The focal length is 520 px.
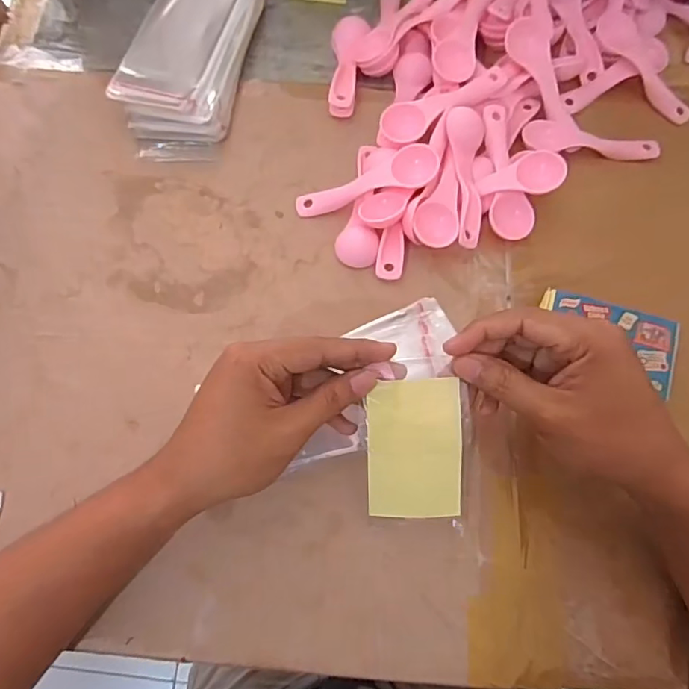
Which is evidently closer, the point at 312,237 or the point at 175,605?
the point at 175,605

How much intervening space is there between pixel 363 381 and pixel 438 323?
0.106m

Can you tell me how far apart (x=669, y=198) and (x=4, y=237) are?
53.6cm

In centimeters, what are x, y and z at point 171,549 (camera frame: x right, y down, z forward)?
(-12.0, 14.1, 34.3)

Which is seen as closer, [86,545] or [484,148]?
[86,545]

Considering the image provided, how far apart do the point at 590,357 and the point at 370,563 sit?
18.9 centimetres

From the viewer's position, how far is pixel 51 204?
16.72 inches

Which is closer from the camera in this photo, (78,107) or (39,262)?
(39,262)

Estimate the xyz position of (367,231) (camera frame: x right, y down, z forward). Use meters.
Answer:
(0.016, -0.085, 0.415)

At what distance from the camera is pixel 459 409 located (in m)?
0.336

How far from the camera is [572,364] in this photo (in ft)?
1.008

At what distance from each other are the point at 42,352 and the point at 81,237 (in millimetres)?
99

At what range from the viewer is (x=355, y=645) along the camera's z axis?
33.0cm

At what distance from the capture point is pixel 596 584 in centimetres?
35.7

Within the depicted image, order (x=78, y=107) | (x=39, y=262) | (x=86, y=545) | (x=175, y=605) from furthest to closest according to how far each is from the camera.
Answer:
(x=78, y=107) > (x=39, y=262) > (x=175, y=605) > (x=86, y=545)

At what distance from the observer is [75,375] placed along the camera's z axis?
0.377m

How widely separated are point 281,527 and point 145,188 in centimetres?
29.5

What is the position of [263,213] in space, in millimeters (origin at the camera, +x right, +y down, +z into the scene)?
(-68, -104, 431)

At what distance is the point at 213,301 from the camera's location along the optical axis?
401 mm

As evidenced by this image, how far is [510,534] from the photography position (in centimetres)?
35.8

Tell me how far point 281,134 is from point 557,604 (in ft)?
1.369

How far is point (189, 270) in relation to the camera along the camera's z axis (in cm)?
41.0

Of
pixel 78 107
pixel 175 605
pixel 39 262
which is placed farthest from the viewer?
pixel 78 107
